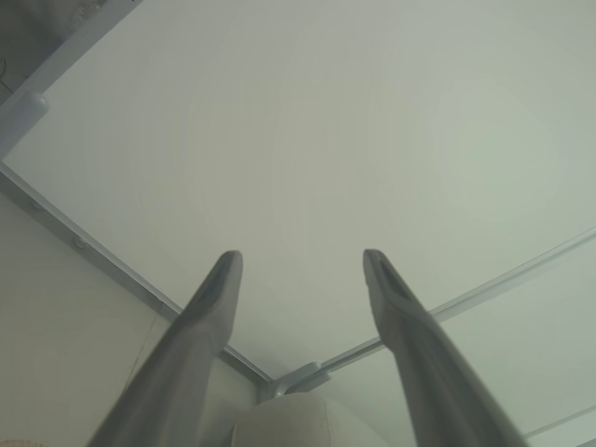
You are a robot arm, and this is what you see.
How far into the scene is pixel x=108, y=254, counting from the camera? Use cm.
Somewhere near 69.9 centimeters.
I want the one farther from the camera, pixel x=7, y=351 or pixel x=111, y=279.
Pixel x=111, y=279.
Can you tell me whether pixel x=29, y=150 or pixel x=382, y=359 is closer to the camera?
That's pixel x=29, y=150.
Depth comparison between pixel x=461, y=74 and pixel x=493, y=271: which is farther?
Pixel x=493, y=271 sits farther back.
Not the pixel distance, the real one: how far is pixel x=493, y=271 from pixel x=382, y=359? Use cm.
44.6 centimeters
